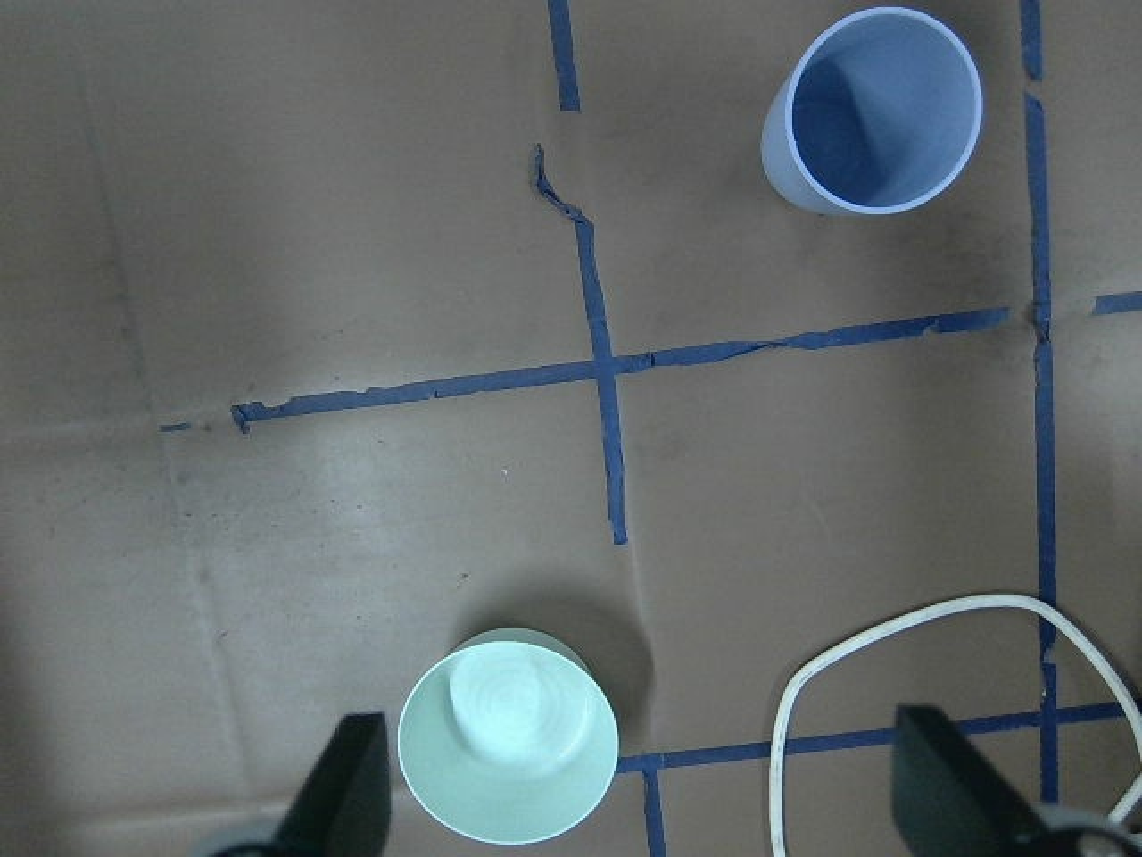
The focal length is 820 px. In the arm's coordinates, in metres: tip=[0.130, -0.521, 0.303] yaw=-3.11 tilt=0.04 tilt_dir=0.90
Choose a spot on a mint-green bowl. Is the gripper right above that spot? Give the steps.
Mint-green bowl: at (511, 734)
Where the gripper would land: (611, 466)
Gap right in the picture: about -0.062 m
Gap up in the picture: about -0.161 m
Picture right, in the arm's axes = (cos(yaw), sin(yaw)) = (cos(-3.11), sin(-3.11)) = (-1.000, -0.032)
Picture up, in the arm's axes = (-sin(yaw), cos(yaw)) = (0.032, -1.000)
Move = gap right * picture right + gap up * picture up = -0.062 * (-1.000, -0.032) + (-0.161) * (0.032, -1.000) = (0.057, 0.163) m
New position = tip + move = (0.130, -0.521) + (0.057, 0.163) = (0.187, -0.358) m
Length of the move = sqrt(0.057^2 + 0.163^2) = 0.173 m
Lined up (within 0.02 m)? 0.173 >= 0.02, so no
